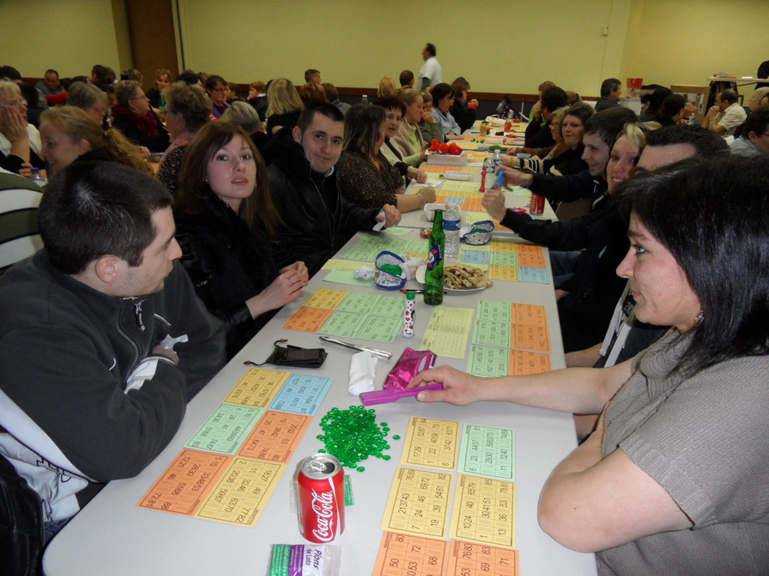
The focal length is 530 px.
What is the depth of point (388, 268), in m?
1.635
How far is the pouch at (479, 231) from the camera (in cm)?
208.7
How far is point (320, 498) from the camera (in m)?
0.739
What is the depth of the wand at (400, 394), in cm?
106.9
